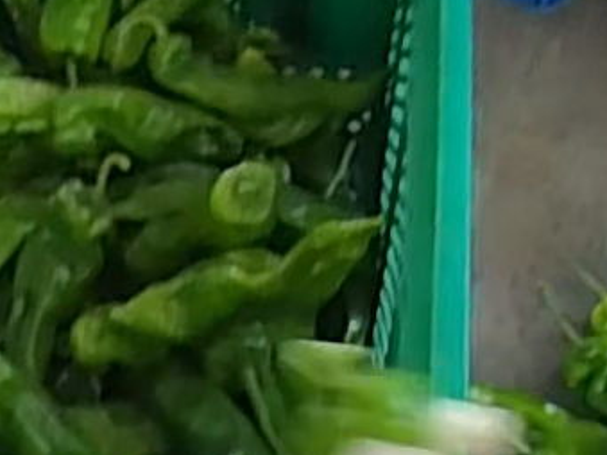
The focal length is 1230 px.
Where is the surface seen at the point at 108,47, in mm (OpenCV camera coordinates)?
(-137, -126, 860)

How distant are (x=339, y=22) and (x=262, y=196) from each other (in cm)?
36.1

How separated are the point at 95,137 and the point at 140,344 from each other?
142 millimetres

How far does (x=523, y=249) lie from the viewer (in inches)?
40.81

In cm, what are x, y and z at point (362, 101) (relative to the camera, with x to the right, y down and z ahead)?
(4.1, -8.8, 86.8)

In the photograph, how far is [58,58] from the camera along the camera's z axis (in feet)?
2.795

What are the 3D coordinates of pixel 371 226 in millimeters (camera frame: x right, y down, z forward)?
(36, 0, 657)

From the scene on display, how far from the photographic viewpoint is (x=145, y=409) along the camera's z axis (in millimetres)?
739

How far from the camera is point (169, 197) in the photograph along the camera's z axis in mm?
785

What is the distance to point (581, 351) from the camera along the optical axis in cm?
93.4

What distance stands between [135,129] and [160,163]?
0.034 m

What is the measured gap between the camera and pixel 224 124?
0.829 meters

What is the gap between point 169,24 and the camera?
0.877 metres

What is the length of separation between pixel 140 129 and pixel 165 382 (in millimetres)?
163

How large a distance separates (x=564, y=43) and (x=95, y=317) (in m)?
0.619

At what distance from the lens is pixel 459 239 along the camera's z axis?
53.8cm

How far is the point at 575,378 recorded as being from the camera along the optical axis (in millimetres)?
931

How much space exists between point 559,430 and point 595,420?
26 mm
